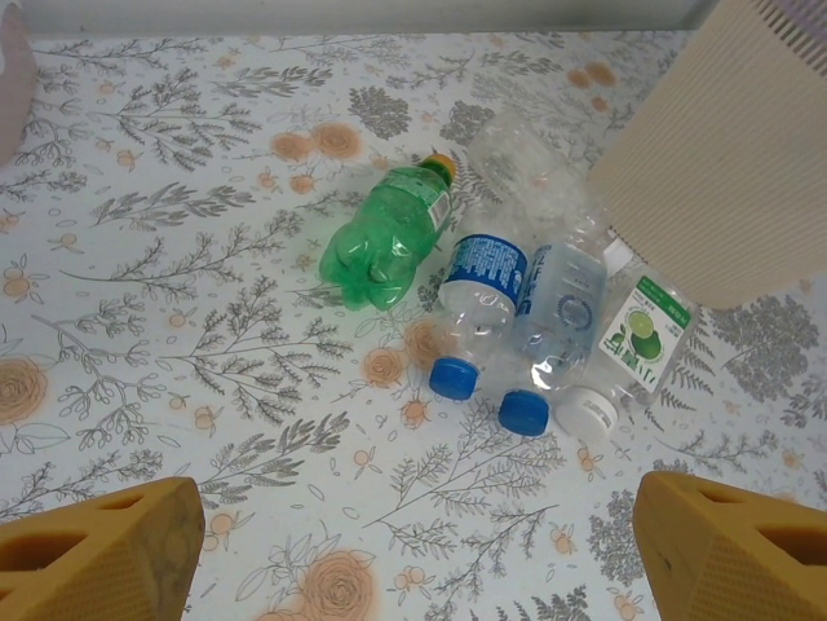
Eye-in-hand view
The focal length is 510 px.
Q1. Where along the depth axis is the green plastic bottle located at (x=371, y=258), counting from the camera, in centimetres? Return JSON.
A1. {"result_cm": 32.0}

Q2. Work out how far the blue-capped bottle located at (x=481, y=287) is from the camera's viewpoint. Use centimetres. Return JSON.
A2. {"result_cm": 34.8}

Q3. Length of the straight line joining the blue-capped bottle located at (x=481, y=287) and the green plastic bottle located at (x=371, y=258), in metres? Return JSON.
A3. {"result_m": 0.080}

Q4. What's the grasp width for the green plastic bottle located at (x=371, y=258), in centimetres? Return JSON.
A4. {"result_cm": 5.6}

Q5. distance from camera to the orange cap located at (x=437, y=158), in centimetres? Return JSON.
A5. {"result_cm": 41.6}

